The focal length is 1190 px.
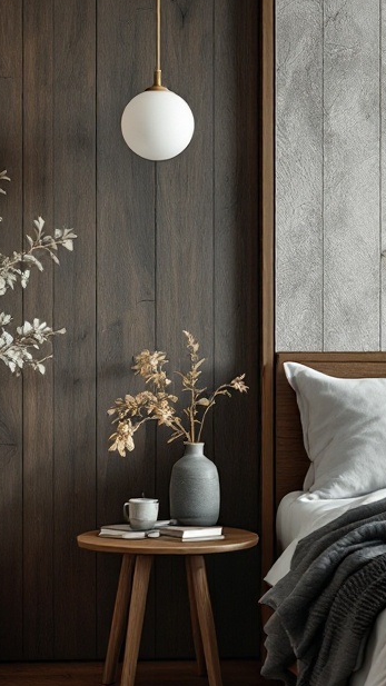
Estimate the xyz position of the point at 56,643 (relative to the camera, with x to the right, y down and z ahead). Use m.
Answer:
(-0.44, 0.96, 3.88)

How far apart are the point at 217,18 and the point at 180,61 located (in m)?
0.19

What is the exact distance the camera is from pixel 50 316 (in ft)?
12.7

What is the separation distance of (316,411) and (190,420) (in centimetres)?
41

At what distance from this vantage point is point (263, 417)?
388 centimetres

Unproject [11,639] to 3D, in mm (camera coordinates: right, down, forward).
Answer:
(-580, 949, 3865)

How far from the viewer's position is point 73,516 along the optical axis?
12.7 feet

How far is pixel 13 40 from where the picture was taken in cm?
386

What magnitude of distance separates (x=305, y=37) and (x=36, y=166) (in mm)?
987

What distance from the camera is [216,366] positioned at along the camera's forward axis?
12.9 ft

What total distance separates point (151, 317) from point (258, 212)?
50 centimetres

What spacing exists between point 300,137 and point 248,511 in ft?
4.09

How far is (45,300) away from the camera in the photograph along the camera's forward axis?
12.7 feet

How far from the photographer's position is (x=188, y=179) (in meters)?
3.92

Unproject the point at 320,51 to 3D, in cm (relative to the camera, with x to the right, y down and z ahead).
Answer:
(42, -97, 391)

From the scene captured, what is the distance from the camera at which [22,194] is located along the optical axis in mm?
3863

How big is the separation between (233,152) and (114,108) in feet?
1.38

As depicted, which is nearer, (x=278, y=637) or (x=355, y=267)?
(x=278, y=637)

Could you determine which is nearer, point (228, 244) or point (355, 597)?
point (355, 597)

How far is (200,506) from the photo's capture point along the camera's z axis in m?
3.60

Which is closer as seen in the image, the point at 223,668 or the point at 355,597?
the point at 355,597
